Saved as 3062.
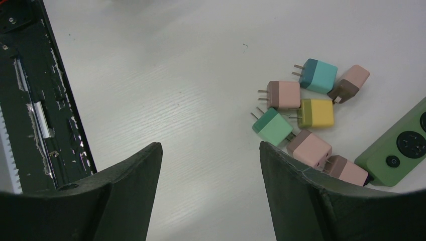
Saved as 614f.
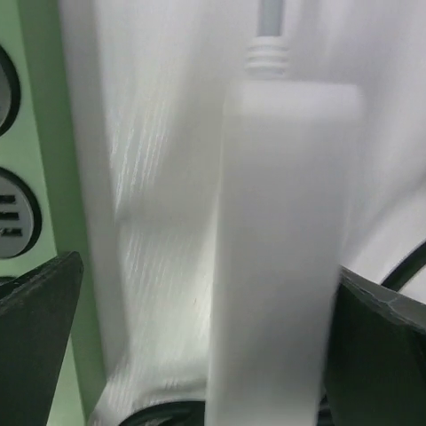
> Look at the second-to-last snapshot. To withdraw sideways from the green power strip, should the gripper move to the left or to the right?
Left.
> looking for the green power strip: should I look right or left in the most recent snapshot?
Left.
